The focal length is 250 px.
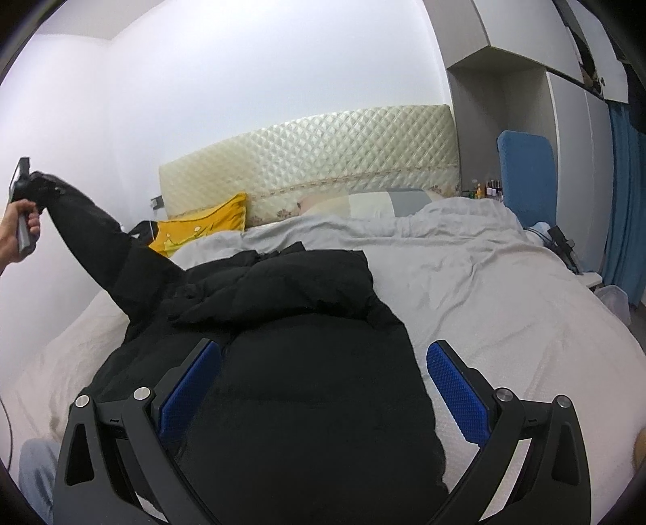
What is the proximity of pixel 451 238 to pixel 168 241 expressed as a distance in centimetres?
129.8

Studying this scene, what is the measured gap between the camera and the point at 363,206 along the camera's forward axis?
96.3 centimetres

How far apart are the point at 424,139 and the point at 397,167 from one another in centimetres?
22.4

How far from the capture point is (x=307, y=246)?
0.790 metres

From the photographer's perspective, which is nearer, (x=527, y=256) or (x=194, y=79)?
(x=527, y=256)

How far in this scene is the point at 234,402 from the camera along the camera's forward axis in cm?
25.5

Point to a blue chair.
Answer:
(525, 178)

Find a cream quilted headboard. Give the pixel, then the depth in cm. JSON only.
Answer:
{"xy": [323, 154], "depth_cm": 117.1}

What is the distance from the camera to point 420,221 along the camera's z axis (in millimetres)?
768

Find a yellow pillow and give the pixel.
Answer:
(202,230)

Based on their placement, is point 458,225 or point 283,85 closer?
point 458,225

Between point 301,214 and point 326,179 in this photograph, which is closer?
point 301,214

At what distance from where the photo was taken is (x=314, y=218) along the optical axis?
2.758 feet

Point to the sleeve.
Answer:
(93,238)

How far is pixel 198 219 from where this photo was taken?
1239 millimetres

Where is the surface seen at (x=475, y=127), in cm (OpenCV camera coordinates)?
(87.3, -80.3, 102.2)

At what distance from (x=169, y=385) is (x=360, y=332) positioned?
34.3 cm

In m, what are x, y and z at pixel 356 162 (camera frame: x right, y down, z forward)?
(0.179, -0.543, 1.167)

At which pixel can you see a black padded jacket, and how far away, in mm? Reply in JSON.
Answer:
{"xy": [291, 343], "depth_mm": 363}

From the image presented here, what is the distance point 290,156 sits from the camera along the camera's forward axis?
1195 millimetres

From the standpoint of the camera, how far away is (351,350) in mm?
351

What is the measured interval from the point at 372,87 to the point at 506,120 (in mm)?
837

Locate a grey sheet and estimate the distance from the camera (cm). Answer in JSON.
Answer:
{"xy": [485, 283], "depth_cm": 45.9}
